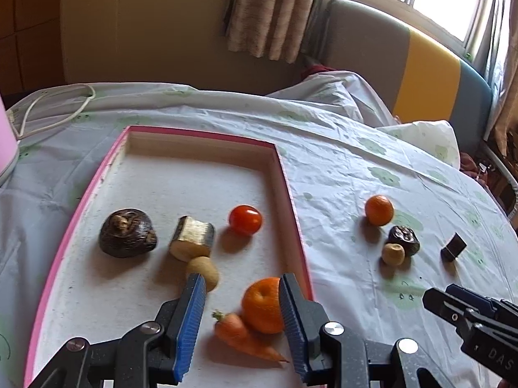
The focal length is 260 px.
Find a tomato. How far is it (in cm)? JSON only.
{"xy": [245, 220], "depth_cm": 22.0}
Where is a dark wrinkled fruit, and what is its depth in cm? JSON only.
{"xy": [128, 234], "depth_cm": 18.0}
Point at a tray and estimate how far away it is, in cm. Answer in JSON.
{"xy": [169, 174], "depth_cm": 27.2}
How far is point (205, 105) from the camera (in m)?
0.397
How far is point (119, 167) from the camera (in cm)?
26.4
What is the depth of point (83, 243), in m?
0.188
